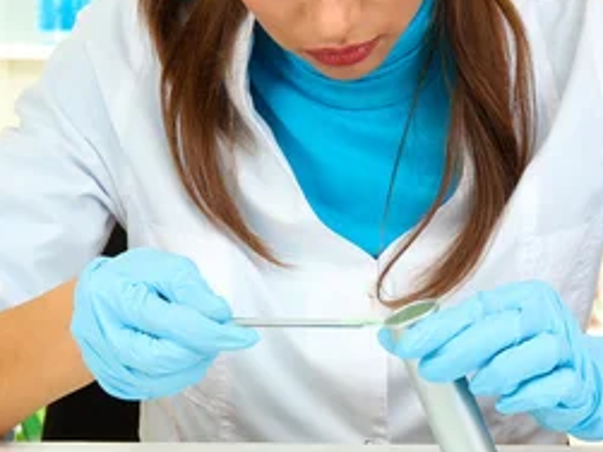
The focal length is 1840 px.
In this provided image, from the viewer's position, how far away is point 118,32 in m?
1.82

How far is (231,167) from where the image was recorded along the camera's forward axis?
5.73 feet

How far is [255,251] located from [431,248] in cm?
16

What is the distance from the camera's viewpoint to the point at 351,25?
59.0 inches

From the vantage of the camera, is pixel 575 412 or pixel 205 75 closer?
pixel 575 412

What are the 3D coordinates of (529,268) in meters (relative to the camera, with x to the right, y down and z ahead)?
(0.21, 0.04, 1.73)

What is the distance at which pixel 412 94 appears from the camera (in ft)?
5.79

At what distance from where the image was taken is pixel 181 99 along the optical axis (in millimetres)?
1742

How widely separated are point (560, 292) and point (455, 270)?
0.14 m

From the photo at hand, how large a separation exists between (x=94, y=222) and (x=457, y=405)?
57 cm

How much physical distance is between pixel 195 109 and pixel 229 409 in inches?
11.3

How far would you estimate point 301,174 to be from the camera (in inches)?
69.9

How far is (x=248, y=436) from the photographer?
69.2 inches

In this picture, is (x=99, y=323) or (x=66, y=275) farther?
(x=66, y=275)

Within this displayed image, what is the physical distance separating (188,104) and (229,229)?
0.13 metres

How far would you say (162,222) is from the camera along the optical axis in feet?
5.76

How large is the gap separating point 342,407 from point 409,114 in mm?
285

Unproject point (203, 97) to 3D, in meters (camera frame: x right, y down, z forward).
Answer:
(-0.09, -0.12, 1.74)

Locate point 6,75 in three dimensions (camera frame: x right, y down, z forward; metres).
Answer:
(-0.54, -0.27, 3.35)

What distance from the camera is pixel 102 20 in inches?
72.3

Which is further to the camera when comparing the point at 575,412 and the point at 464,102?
the point at 464,102
